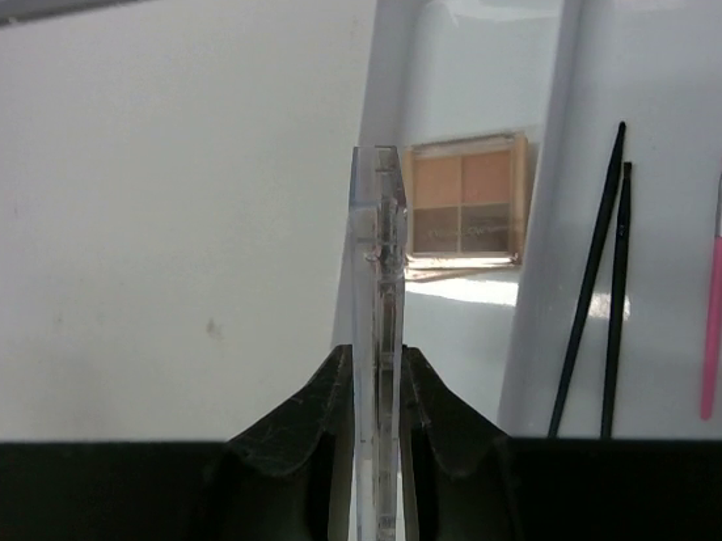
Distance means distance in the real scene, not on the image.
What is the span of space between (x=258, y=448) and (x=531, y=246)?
0.706 ft

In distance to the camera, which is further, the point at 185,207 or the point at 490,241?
the point at 185,207

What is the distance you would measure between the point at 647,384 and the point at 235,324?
0.851ft

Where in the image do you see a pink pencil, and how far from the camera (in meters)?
(716, 298), 0.222 meters

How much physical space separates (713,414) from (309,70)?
301 mm

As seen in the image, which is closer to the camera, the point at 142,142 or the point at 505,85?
the point at 505,85

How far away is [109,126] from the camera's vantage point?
450 millimetres

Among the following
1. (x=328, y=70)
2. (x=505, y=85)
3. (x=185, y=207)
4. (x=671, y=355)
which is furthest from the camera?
(x=185, y=207)

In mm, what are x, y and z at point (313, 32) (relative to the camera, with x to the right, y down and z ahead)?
(-31, -158, 346)

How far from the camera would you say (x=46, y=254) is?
48.7 centimetres

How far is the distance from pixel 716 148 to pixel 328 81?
8.78 inches

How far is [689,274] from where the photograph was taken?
0.749ft

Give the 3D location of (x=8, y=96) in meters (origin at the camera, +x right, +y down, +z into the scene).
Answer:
(-0.359, -0.178, 0.536)

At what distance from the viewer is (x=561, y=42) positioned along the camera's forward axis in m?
0.256

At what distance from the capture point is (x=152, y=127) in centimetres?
42.2

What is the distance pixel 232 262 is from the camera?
0.371m

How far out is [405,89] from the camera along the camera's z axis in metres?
0.305

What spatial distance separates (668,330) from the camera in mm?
231
